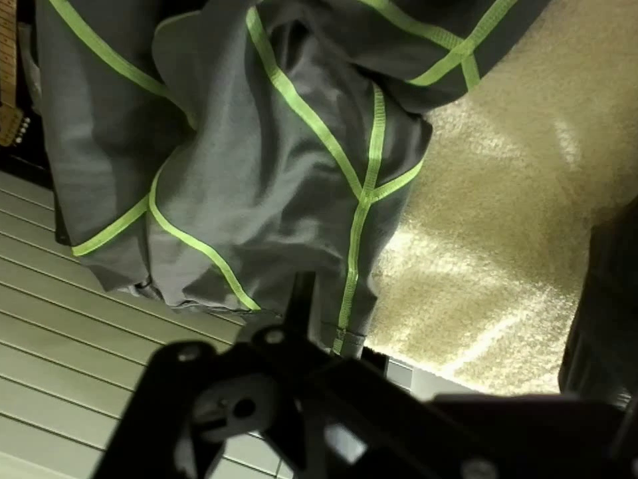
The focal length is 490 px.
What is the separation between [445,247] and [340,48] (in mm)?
138

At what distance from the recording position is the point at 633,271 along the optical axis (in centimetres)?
19.7

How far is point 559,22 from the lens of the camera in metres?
0.21

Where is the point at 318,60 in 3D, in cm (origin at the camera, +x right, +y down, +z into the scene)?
(0.0, -8.2, 22.6)

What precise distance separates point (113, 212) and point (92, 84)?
8.1cm

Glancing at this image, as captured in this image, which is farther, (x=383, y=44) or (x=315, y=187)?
(x=315, y=187)

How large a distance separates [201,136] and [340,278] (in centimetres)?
14.2

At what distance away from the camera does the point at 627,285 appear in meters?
0.20

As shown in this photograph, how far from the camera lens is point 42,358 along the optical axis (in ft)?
3.88

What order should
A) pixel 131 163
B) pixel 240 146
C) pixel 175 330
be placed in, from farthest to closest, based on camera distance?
1. pixel 175 330
2. pixel 131 163
3. pixel 240 146

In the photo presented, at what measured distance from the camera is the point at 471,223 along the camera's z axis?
283mm

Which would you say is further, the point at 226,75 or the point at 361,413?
the point at 226,75

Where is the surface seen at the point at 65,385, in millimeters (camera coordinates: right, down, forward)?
(-567, 329, 1151)

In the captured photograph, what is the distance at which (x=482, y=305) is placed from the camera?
0.32 metres

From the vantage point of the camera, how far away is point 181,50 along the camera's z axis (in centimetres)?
20.9

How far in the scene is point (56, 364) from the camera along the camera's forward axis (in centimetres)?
117.9

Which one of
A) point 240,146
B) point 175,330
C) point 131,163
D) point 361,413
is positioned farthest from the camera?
point 175,330

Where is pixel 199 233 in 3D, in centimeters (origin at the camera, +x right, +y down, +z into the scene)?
(-7.0, -0.4, 29.7)

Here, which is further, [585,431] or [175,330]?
[175,330]

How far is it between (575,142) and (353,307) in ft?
0.56

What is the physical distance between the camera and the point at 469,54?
0.20 metres

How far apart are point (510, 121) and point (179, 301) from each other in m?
0.26

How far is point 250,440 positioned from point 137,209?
0.99 metres
